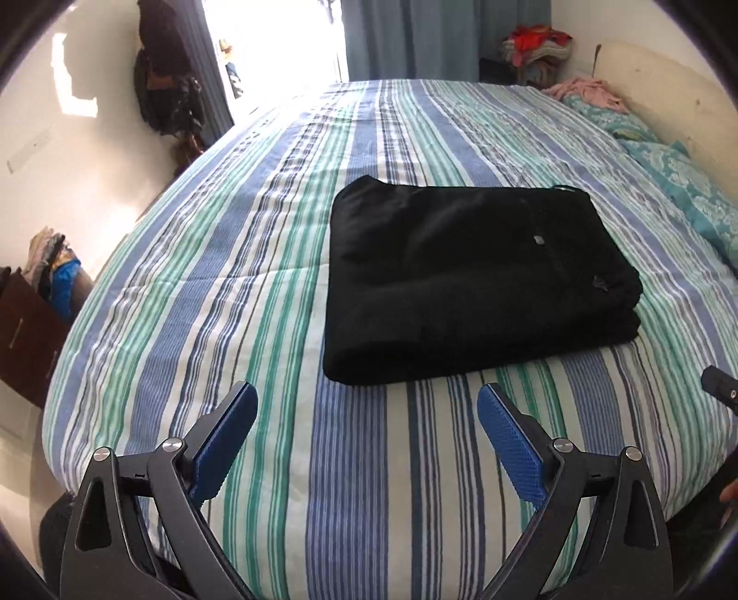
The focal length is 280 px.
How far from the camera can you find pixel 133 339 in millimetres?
261

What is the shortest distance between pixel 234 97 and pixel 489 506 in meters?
3.218

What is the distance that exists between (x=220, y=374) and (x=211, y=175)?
0.532 metres

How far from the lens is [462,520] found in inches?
5.32

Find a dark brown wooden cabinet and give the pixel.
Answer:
(23,332)

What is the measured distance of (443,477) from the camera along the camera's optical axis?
0.515 ft

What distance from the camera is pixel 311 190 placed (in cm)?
41.7

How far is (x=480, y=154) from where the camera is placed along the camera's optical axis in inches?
18.94

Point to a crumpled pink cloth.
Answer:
(588, 89)

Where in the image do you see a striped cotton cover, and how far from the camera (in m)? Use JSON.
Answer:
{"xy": [286, 295], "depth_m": 0.280}

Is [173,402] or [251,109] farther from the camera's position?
[251,109]

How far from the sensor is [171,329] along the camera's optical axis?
269 mm

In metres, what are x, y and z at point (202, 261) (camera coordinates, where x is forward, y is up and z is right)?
(0.345, 0.063, -0.227)

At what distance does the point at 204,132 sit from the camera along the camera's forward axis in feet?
6.044

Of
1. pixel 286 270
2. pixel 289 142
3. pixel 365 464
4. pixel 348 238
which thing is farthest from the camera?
pixel 289 142

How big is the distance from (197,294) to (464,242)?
30.3cm

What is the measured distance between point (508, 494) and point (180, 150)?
9.113 ft

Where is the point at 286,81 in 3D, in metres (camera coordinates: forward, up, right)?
(2.201, 2.343, -0.832)

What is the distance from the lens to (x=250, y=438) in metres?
0.187

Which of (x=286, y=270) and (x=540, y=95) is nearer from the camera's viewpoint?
(x=286, y=270)
